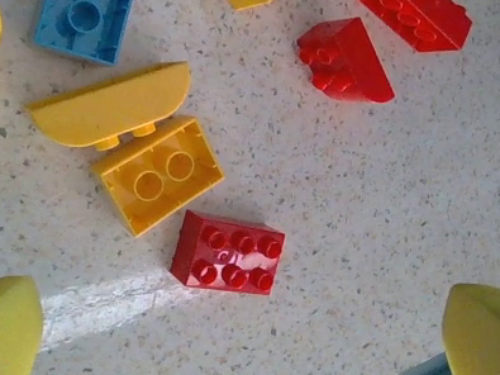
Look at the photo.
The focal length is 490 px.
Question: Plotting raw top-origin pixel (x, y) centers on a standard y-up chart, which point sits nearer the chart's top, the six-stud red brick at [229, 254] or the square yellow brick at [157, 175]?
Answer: the six-stud red brick

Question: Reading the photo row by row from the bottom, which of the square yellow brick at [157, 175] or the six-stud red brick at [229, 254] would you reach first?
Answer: the six-stud red brick

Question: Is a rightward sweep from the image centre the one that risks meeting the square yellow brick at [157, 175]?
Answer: no

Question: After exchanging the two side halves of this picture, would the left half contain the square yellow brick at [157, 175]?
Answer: no

